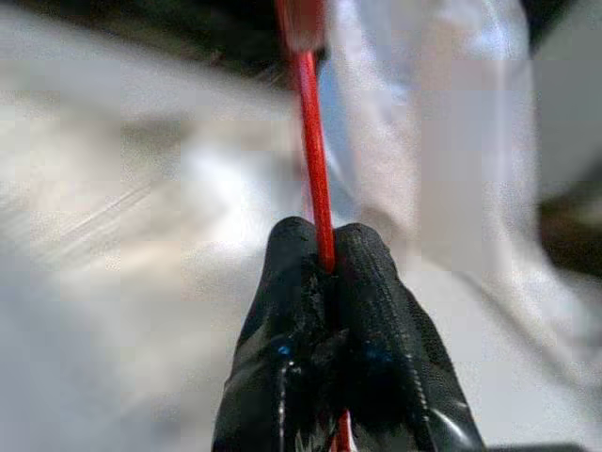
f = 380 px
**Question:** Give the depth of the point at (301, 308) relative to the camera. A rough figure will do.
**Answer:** roughly 6 centimetres

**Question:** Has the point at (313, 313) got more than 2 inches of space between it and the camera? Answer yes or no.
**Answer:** yes

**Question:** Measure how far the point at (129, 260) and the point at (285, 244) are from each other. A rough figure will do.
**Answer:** roughly 18 centimetres

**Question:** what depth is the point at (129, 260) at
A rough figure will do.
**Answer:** roughly 22 centimetres

